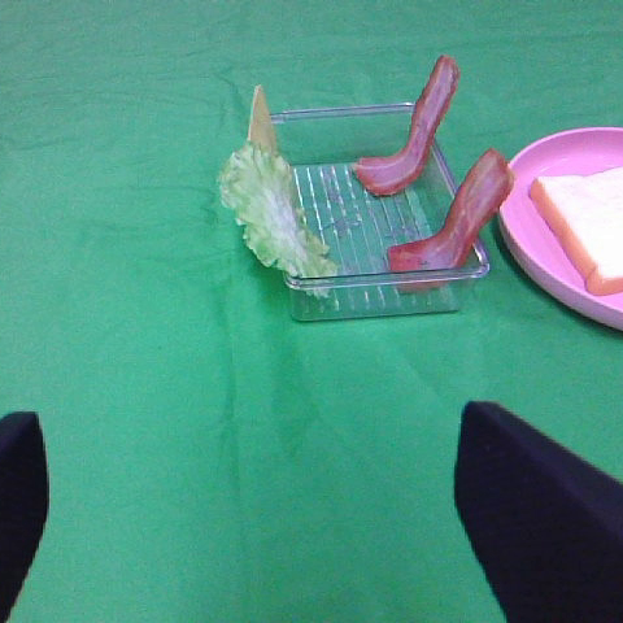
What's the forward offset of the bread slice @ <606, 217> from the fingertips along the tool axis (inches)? 14.0
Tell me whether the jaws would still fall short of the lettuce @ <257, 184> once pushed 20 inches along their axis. no
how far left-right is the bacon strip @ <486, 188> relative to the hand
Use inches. 6.3 right
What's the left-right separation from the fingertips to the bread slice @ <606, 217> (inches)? 10.5 right
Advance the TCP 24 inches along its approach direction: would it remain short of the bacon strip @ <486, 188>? no
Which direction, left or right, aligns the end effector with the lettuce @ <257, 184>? right
